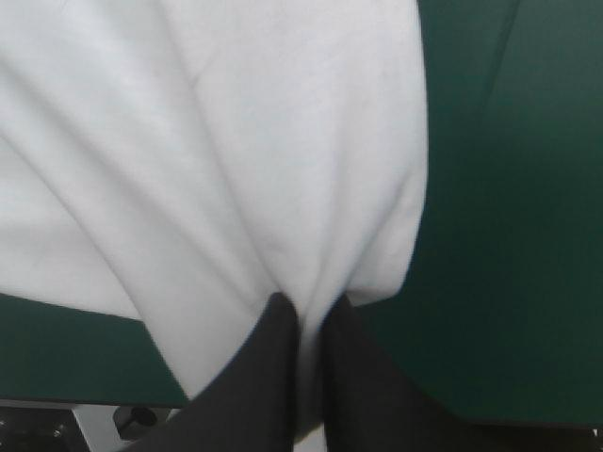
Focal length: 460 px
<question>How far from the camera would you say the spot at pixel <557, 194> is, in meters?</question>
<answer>0.130</answer>
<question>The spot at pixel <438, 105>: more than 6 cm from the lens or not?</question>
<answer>yes</answer>
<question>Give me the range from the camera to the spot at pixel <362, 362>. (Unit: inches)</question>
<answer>3.3</answer>
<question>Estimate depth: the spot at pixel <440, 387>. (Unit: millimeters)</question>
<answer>166</answer>
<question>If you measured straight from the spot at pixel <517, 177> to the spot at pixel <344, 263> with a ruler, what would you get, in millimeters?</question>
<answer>59</answer>
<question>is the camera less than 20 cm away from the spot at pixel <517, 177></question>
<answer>yes</answer>
